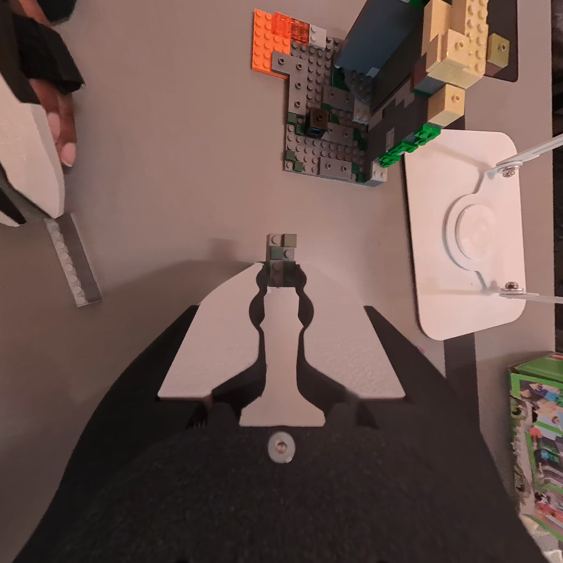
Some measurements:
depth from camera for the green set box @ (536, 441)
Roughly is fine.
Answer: 28 cm
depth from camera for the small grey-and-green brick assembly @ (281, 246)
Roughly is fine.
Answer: 14 cm
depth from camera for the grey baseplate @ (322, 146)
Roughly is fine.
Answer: 22 cm
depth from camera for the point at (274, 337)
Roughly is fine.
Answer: 21 cm
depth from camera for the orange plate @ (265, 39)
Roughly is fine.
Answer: 20 cm
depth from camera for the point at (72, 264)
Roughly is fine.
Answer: 17 cm
